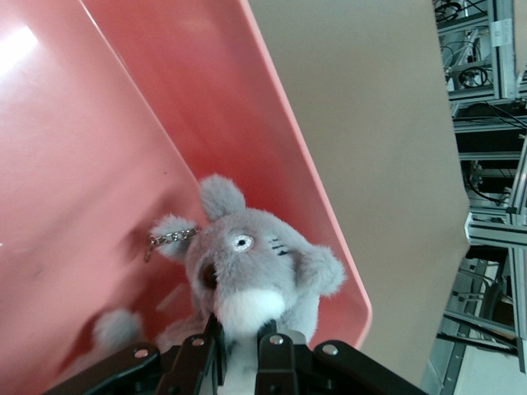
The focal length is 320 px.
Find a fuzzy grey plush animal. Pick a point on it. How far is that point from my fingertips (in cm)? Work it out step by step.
Where the fingertips would meet: at (244, 314), depth ~ 16.4 cm
Fuzzy grey plush animal: at (255, 273), depth ~ 13.5 cm
Ahead = object depth - fingertip depth = 13.5 - 16.4 = -2.9 cm
Right of the fingertips ~ 0.7 cm
Down from the fingertips ~ -2.8 cm
Total distance = sqrt(ahead**2 + right**2 + down**2) = sqrt((-2.9)**2 + 0.7**2 + (-2.8)**2) = 4.1 cm
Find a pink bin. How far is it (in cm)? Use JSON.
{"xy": [136, 99], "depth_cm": 18.7}
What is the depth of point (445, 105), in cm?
57.2
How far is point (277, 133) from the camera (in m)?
0.152
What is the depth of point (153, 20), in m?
0.148
